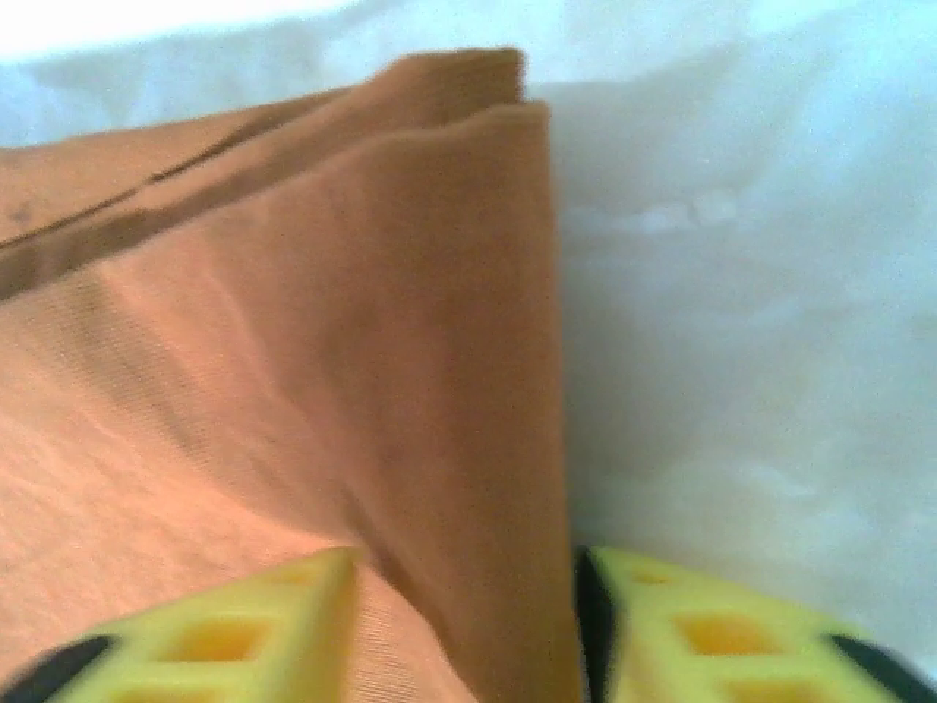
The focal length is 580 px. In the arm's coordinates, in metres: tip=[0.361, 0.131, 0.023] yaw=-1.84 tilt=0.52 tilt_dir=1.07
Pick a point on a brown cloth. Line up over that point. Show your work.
Brown cloth: pixel (290, 355)
Going straight down, the gripper lands at: (472, 575)
Gap right in the picture ≈ -0.031 m
Gap up in the picture ≈ 0.034 m
Picture right, in the arm's axes = (cos(yaw), sin(yaw)) = (cos(-1.84), sin(-1.84)) = (-0.266, -0.964)
Picture up, in the arm's axes = (-sin(yaw), cos(yaw)) = (0.964, -0.266)
Move = gap right × picture right + gap up × picture up = -0.031 × (-0.266, -0.964) + 0.034 × (0.964, -0.266) = (0.041, 0.021) m
Target = tip + move = (0.361, 0.131) + (0.041, 0.021) = (0.402, 0.152) m
Length of the move = √(0.041² + 0.021²) = 0.046 m
Lined up before moving (within 0.02 m)? 0.046 ≥ 0.02, so no
